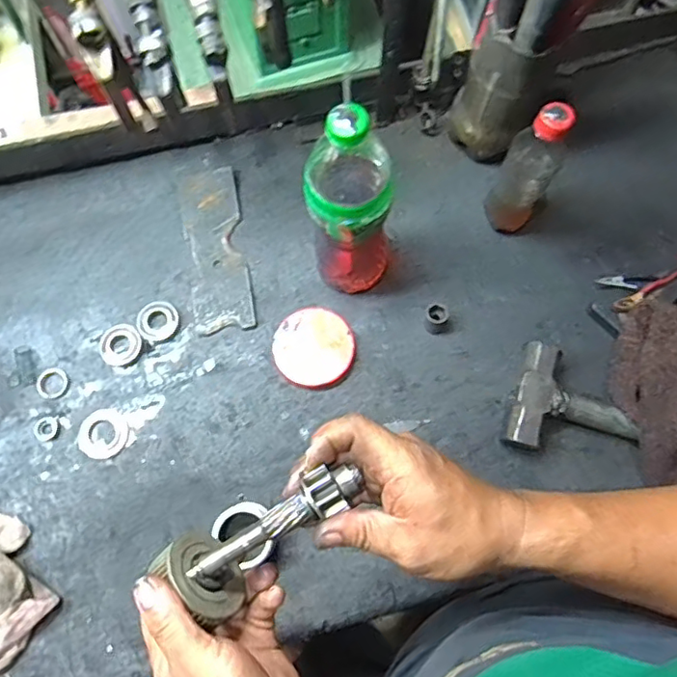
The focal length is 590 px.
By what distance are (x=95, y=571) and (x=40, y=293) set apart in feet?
1.057

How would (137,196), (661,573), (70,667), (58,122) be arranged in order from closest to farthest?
1. (661,573)
2. (70,667)
3. (137,196)
4. (58,122)

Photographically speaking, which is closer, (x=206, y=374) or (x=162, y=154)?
(x=206, y=374)

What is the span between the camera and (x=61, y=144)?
0.710 m

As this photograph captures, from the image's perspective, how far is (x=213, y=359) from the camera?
0.667 metres

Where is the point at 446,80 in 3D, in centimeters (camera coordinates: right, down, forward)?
(13.9, -33.1, 75.4)

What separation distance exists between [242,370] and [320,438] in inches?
11.88

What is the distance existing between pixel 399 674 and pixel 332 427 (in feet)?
1.021

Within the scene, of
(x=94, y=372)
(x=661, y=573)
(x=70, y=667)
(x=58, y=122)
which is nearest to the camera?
(x=661, y=573)

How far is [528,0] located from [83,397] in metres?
0.601

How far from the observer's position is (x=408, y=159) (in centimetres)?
72.9

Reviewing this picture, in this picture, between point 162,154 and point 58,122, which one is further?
point 58,122

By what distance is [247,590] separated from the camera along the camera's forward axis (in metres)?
0.419

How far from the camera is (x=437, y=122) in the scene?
736 mm

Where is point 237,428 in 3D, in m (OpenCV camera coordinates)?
(-0.110, 0.098, 0.641)

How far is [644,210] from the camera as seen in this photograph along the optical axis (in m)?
0.722

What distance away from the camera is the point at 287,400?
0.651 metres

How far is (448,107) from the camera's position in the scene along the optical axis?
721 mm

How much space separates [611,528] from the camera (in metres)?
0.382

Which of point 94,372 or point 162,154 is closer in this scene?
point 94,372

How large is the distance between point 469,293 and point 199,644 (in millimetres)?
467

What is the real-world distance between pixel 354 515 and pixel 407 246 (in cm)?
40.0

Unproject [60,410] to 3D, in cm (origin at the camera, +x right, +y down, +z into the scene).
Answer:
(-30.6, 7.9, 64.8)
